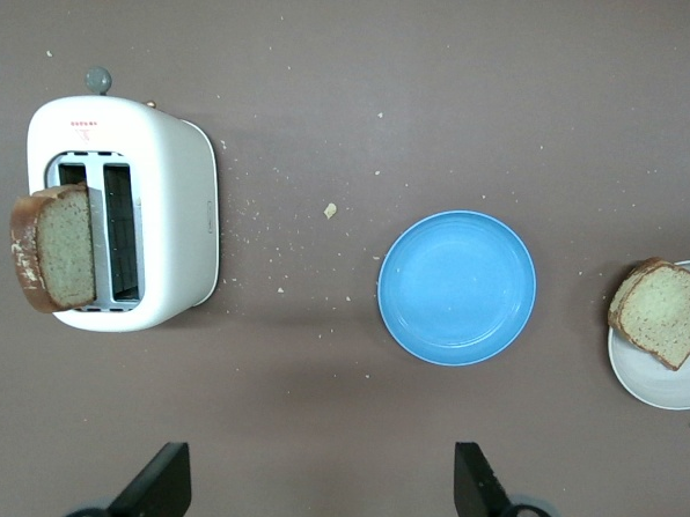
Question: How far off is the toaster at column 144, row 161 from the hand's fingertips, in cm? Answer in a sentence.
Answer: The distance from the fingertips to the toaster at column 144, row 161 is 34.6 cm.

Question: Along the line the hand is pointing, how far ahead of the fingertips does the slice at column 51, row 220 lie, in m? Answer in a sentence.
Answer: Measured along the approach axis, the fingertips are short of the slice at column 51, row 220 by 0.208 m.

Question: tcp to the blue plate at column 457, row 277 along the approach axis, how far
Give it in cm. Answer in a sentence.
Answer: Depth-wise, along the approach, the blue plate at column 457, row 277 lies in front of the fingers by 41.7 cm.

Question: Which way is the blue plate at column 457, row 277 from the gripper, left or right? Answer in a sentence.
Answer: The side of the gripper that the blue plate at column 457, row 277 is on is the right.

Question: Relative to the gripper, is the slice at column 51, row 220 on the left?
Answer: yes

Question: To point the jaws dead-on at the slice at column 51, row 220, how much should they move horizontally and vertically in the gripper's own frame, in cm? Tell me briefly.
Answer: Go 23.6 cm left and 9.5 cm up.

